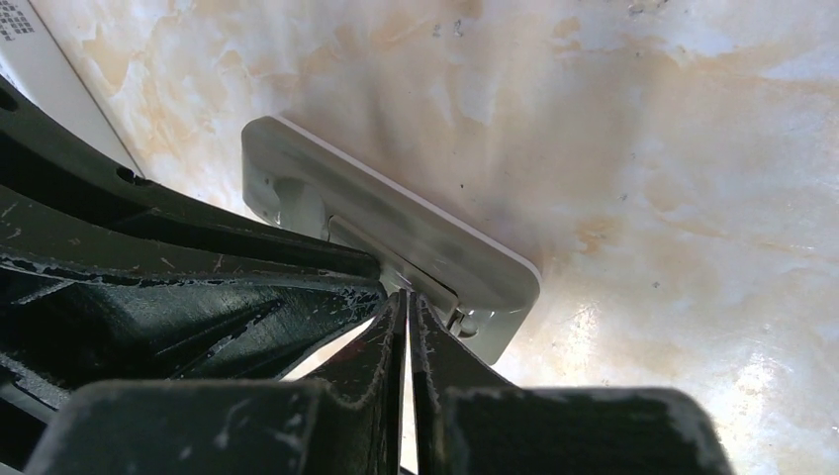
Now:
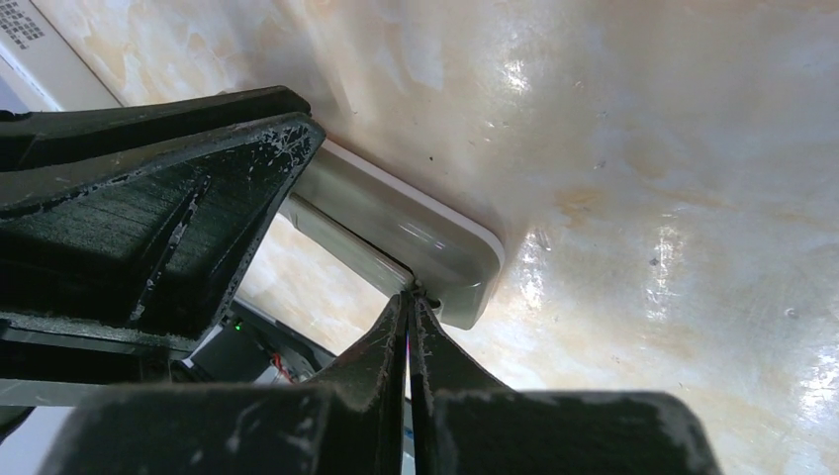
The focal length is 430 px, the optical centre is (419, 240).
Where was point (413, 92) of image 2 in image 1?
[459, 125]
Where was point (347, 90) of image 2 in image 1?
[390, 118]
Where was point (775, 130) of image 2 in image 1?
[764, 176]
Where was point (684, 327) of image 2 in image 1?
[673, 345]
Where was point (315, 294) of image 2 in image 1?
hidden
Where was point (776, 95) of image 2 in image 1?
[767, 150]
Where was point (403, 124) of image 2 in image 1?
[441, 152]
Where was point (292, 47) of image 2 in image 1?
[342, 74]
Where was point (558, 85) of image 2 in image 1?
[597, 129]
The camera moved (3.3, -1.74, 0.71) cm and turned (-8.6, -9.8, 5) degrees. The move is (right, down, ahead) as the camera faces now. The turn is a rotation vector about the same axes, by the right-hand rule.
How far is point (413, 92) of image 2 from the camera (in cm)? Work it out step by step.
Same point in image 1: (459, 125)
Lens distortion: small
With the camera's turn undone = (459, 125) rotated by (8.6, 9.8, -5) degrees = (525, 41)
Disparity in x = 525 - 413 = 112 px
Pixels from centre = 525 - 419 = 106 px
Depth = (focal length * move right - pixels from centre * move ahead) / disparity = (430 * 3.3 - 106 * 0.71) / 112 = (1419 - 75.26) / 112 = 1343.74 / 112 = 12.0 cm
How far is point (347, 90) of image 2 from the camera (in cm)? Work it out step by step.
Same point in image 1: (390, 118)
Lens distortion: small
With the camera's turn undone = (390, 118) rotated by (8.6, 9.8, -5) degrees = (450, 44)
Disparity in x = 450 - 347 = 103 px
Pixels from centre = 450 - 419 = 31 px
Depth = (focal length * move right - pixels from centre * move ahead) / disparity = (430 * 3.3 - 31 * 0.71) / 103 = (1419 - 22.01) / 103 = 1396.99 / 103 = 13.6 cm
